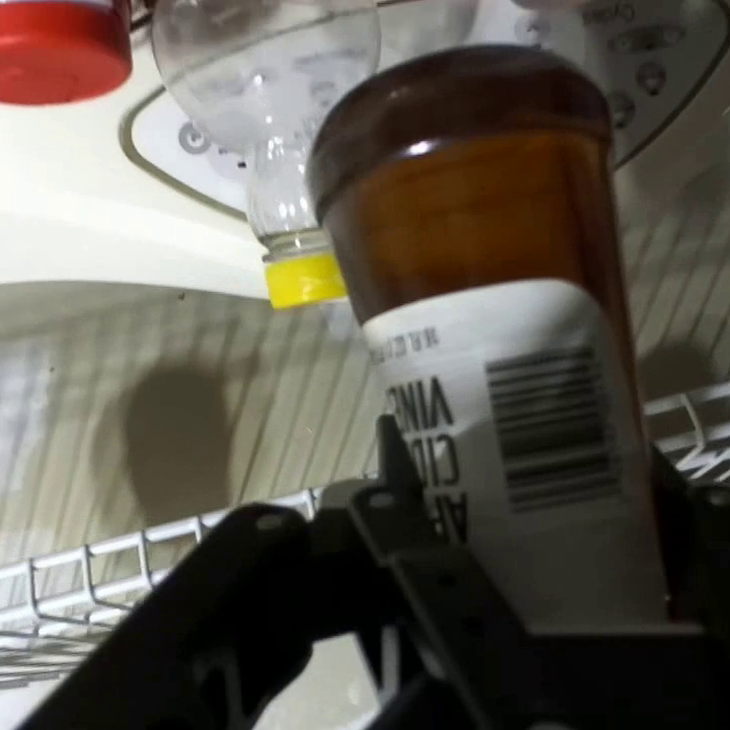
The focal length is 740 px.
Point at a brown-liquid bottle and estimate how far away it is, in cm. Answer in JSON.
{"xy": [458, 165], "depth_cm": 12.6}
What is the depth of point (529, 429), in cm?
12.8
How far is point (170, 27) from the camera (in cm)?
27.5
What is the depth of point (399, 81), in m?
0.130
